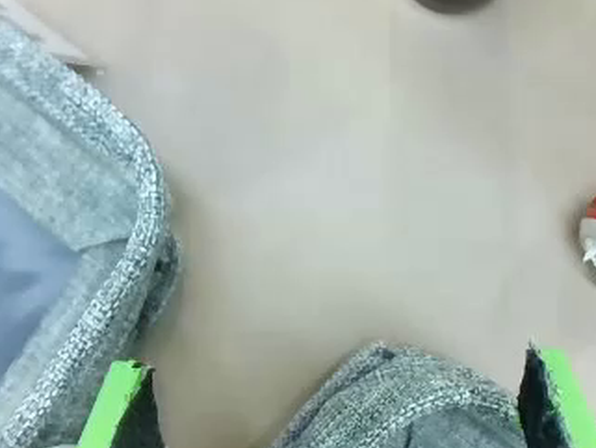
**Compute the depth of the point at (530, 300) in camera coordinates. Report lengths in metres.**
About 0.273 metres.

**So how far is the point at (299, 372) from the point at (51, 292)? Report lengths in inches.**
About 3.9 inches.

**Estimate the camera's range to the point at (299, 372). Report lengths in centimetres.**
About 25.9 centimetres.

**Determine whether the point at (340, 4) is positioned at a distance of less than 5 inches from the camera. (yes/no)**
No.

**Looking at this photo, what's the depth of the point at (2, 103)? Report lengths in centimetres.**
About 22.7 centimetres.

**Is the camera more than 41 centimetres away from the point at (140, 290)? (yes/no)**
No.

